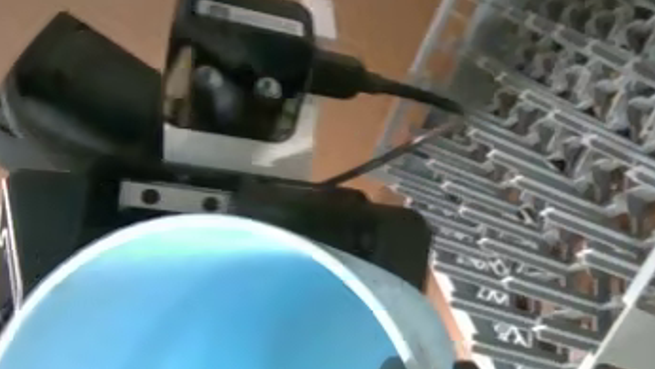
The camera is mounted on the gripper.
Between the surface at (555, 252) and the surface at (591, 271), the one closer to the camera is the surface at (591, 271).
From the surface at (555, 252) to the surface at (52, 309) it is 45.3 centimetres.
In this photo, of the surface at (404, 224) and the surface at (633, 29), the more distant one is the surface at (633, 29).
